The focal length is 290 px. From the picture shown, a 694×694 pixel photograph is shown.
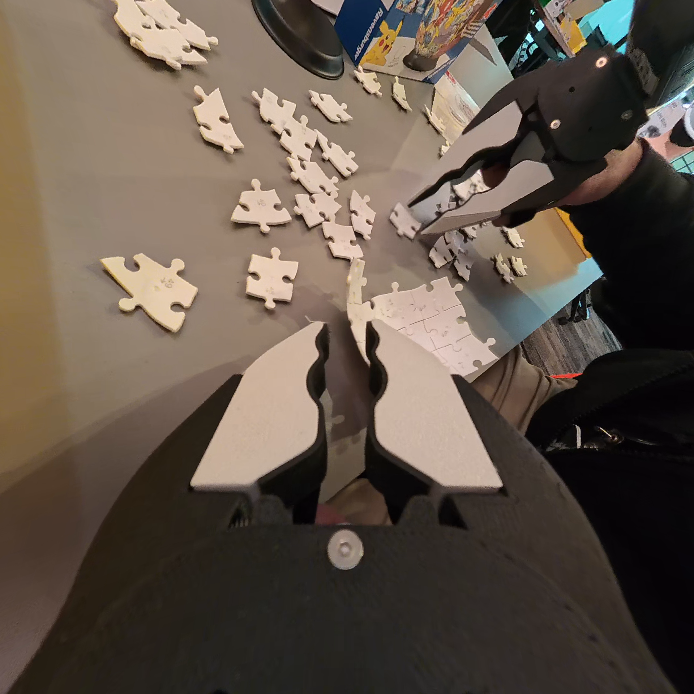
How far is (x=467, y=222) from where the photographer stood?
0.249 meters

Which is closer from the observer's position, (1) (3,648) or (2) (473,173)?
(1) (3,648)

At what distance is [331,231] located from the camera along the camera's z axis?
8.20 inches

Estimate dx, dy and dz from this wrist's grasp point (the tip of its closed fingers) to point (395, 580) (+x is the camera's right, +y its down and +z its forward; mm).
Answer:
(7, 46, -98)

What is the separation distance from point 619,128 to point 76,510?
365mm

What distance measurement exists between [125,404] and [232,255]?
0.297 ft

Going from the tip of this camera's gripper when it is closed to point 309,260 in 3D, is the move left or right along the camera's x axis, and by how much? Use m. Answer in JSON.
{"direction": "left", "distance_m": 0.025}

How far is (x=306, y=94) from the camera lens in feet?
0.808

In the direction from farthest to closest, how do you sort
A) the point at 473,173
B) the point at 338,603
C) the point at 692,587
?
the point at 473,173, the point at 692,587, the point at 338,603

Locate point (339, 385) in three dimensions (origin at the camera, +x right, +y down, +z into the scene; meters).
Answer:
(-0.005, 0.023, 0.175)

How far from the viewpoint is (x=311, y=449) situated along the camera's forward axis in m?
0.070

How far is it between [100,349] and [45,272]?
3.6 cm

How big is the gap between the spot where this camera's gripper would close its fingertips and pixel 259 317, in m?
0.052

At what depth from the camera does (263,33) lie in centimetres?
23.8

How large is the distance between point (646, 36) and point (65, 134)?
11.74 inches

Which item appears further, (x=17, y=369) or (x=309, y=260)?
(x=309, y=260)

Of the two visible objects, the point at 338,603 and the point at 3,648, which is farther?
the point at 3,648

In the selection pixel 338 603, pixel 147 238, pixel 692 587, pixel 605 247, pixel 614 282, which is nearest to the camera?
pixel 338 603

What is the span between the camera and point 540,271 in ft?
1.416

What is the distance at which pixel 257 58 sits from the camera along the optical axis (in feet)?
0.736

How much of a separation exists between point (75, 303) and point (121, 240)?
0.118ft

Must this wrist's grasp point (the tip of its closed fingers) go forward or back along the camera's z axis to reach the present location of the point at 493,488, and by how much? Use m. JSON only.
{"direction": "back", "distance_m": 0.081}

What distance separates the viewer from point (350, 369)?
0.601ft

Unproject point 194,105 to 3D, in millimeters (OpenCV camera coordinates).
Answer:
(-93, -148, 178)

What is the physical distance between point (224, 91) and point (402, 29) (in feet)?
0.762

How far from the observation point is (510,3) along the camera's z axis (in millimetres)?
2363

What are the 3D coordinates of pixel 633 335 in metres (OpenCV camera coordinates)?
(0.338, -0.013, 0.344)
